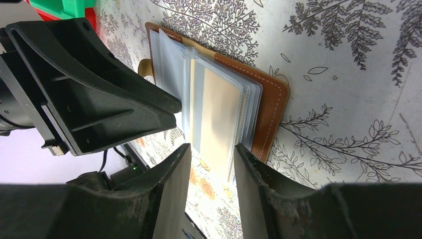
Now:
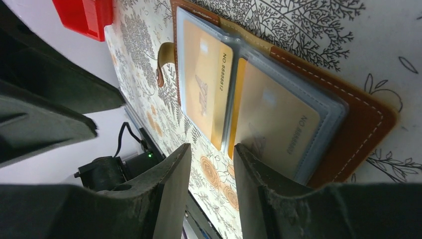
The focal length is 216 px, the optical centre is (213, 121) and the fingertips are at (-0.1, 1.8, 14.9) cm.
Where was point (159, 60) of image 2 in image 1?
[139, 74]
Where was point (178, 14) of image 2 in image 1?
[152, 36]
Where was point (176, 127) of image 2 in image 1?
[157, 134]
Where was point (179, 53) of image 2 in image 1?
[155, 65]
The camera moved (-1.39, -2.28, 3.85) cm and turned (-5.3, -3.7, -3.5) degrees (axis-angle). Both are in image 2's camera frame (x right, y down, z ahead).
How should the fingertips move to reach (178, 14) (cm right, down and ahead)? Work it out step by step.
Match in image 1: (152, 36)
Lens distortion: small
Without the rotation = (152, 36) rotated by (5.3, 3.7, 3.5) degrees = (171, 10)
Parallax in x = 171 - 178 = -7 px, too small to triangulate
Depth ≈ 15.1 cm
Right of the camera = (x - centre x) · depth / focal length = (178 - 213) · 15.1 / 216 = -2.4 cm
Down from the camera = (y - centre y) · depth / focal length = (14 - 121) · 15.1 / 216 = -7.5 cm
Offset = (right, down, depth) - fingertips = (-2.4, -7.5, 15.1) - (-0.1, 1.8, 14.9) = (-2.3, -9.3, 0.2) cm
If I closed now, would that point be between the fingertips? no
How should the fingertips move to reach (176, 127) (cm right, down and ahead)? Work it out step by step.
Match in image 1: (157, 134)
Lens distortion: small
Without the rotation = (157, 134) rotated by (5.3, 3.7, 3.5) degrees = (172, 111)
Parallax in y = 111 - 127 = -16 px
Pixels from centre = 111 - 121 = -10 px
Depth = (focal length · move down - pixels from centre · move ahead) / parallax = (216 · (-2.28) - (-10) · 3.85) / (-16) = (-492.48 - (-38.5)) / (-16) = -453.98 / (-16) = 28.4 cm
Right of the camera = (x - centre x) · depth / focal length = (176 - 213) · 28.4 / 216 = -4.9 cm
Down from the camera = (y - centre y) · depth / focal length = (127 - 121) · 28.4 / 216 = 0.8 cm
Offset = (right, down, depth) - fingertips = (-4.9, 0.8, 28.4) - (-0.1, 1.8, 14.9) = (-4.8, -1.0, 13.5) cm
If I closed now, would that point be between the fingertips? no
